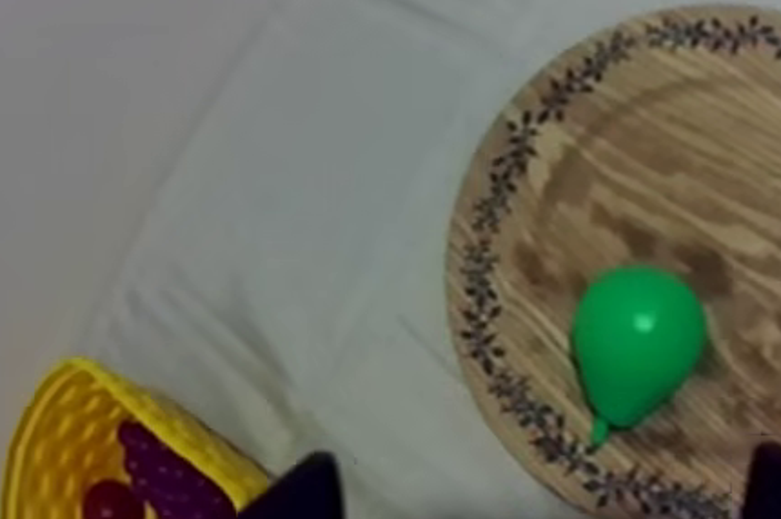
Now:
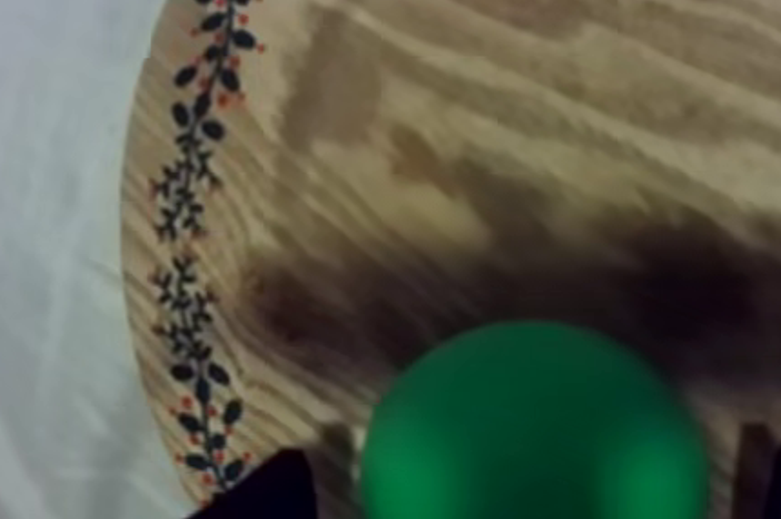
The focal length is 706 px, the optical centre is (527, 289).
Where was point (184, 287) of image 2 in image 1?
[482, 253]
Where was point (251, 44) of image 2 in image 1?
[534, 154]
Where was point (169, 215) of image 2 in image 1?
[480, 219]
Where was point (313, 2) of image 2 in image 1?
[564, 142]
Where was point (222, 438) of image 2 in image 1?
[485, 324]
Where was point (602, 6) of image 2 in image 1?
[687, 165]
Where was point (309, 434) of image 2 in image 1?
[535, 328]
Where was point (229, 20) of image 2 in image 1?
[525, 141]
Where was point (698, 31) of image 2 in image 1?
[724, 179]
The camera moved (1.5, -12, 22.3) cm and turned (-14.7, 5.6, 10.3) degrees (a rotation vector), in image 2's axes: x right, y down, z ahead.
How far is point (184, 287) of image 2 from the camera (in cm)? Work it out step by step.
Match in image 1: (482, 253)
Lens distortion: too large to triangulate
Estimated depth: about 19.0 cm
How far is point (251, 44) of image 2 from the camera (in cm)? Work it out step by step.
Match in image 1: (534, 154)
Lens distortion: too large to triangulate
Estimated depth: about 17.8 cm
